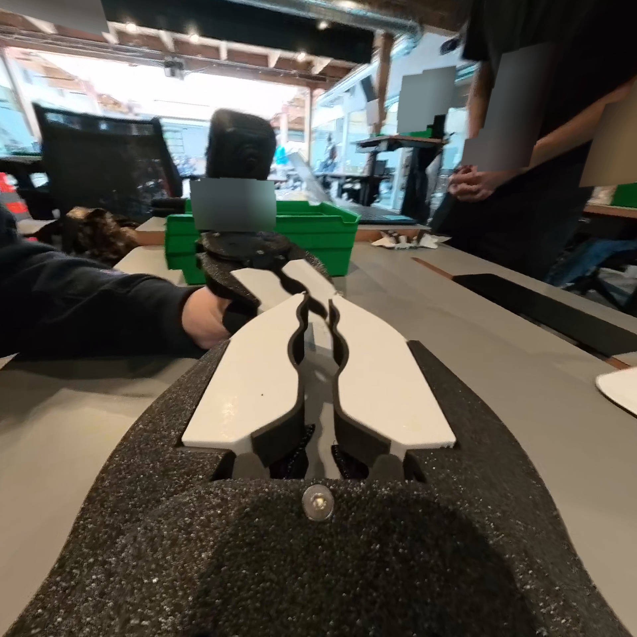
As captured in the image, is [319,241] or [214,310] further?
[319,241]

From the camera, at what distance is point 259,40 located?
12.853ft

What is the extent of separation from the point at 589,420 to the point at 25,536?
0.379 m

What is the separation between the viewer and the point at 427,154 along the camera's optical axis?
3089 mm

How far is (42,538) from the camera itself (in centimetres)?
13.4

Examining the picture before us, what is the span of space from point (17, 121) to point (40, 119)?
4201 mm

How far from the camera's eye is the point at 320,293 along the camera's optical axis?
0.187m

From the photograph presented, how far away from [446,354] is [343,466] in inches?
6.97

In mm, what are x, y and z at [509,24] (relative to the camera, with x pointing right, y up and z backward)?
(396, 609, -554)

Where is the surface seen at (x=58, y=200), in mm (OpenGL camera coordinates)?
(-1100, 497, -1130)

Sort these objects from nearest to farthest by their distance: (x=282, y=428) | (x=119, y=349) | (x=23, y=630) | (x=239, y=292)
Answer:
1. (x=23, y=630)
2. (x=282, y=428)
3. (x=239, y=292)
4. (x=119, y=349)

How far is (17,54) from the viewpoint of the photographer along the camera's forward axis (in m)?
4.567

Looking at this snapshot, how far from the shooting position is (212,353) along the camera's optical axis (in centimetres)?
8.9

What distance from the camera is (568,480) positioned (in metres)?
0.173

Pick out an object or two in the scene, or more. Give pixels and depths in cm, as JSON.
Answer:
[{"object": "person", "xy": [551, 138], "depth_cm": 55.3}, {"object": "black mat", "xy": [537, 303], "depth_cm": 42.0}]

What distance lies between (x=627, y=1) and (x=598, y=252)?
5.715 ft

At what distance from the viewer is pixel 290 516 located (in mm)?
47

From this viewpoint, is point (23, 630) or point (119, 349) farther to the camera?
point (119, 349)
